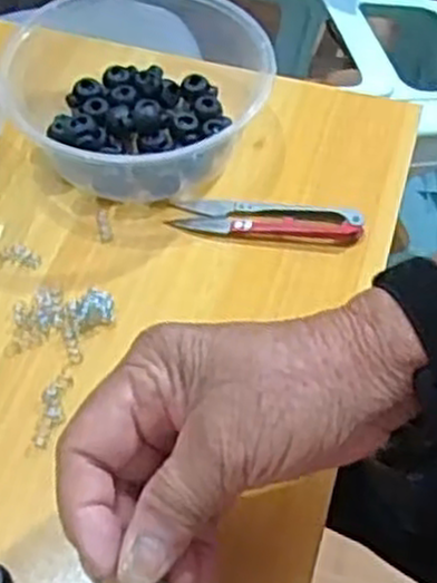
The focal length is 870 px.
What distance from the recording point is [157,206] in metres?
0.46

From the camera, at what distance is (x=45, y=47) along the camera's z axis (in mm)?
533

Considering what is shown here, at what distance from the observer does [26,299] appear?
1.406ft

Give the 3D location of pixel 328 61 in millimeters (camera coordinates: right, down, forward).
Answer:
(179, -375, 1378)

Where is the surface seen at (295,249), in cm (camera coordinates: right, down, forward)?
(4.1, -2.3, 44.9)

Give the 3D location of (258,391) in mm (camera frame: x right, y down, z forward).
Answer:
(14, 33, 297)

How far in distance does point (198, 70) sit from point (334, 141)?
92mm

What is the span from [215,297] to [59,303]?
7.6 cm

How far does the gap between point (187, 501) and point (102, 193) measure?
210 mm

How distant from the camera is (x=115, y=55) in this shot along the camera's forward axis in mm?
522

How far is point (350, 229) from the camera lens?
1.460 ft

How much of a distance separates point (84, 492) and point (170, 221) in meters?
0.19

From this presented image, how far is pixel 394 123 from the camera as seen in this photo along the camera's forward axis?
50.2 cm

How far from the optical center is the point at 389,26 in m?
1.00

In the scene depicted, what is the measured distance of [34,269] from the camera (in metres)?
0.44

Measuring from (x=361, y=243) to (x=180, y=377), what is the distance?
17.3 centimetres

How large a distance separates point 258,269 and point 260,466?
0.17m

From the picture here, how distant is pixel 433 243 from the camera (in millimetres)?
1050
